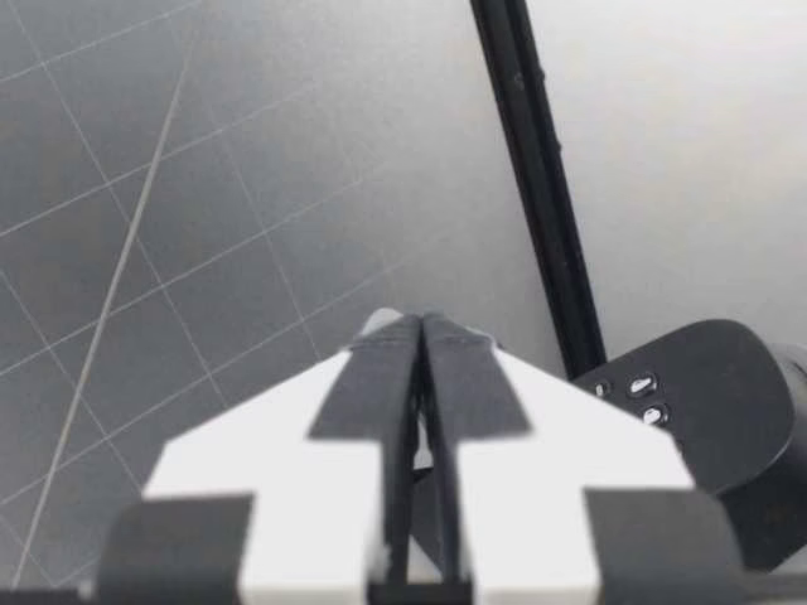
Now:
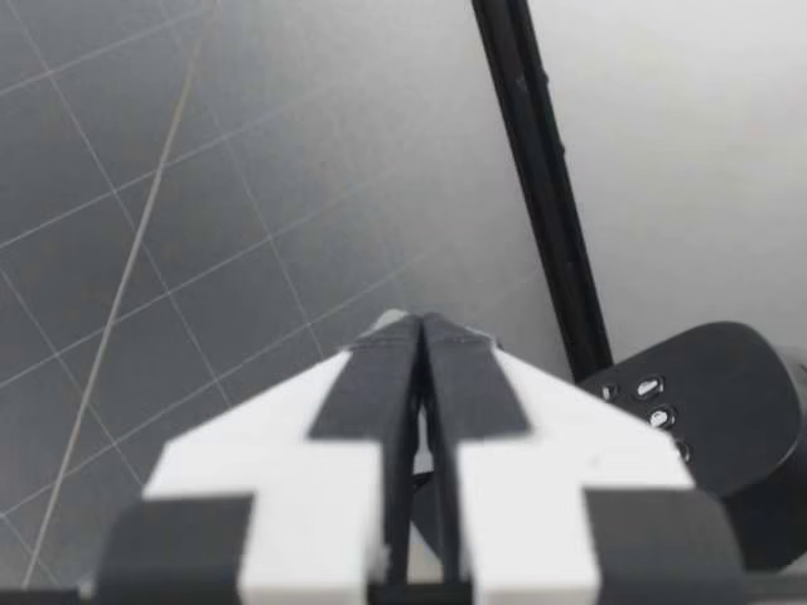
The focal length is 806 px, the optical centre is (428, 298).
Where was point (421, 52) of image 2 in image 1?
[418, 48]
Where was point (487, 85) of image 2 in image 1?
[483, 81]
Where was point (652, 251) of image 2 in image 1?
[647, 250]
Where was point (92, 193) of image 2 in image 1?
[86, 185]
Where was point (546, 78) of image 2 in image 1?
[543, 76]
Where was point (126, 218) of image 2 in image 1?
[120, 211]
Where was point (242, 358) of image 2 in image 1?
[236, 353]
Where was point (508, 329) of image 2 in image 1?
[503, 327]
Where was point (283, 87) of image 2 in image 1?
[279, 81]
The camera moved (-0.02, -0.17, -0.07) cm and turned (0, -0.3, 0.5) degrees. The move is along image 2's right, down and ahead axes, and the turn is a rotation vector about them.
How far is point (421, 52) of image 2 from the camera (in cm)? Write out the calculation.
Same point in image 1: (418, 48)
Lens distortion: small
Without the rotation = (418, 48) rotated by (0, 0.3, -0.5) degrees = (420, 48)
Shift in y = 48 - 52 = -4 px, too small to triangulate
Estimated depth: about 37.5 cm
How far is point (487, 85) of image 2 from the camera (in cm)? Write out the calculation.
Same point in image 1: (483, 81)
Lens distortion: small
Without the rotation = (483, 81) rotated by (0, 0.3, -0.5) degrees = (485, 80)
Shift in y = 80 - 85 = -5 px, too small to triangulate
Estimated depth: about 39.9 cm
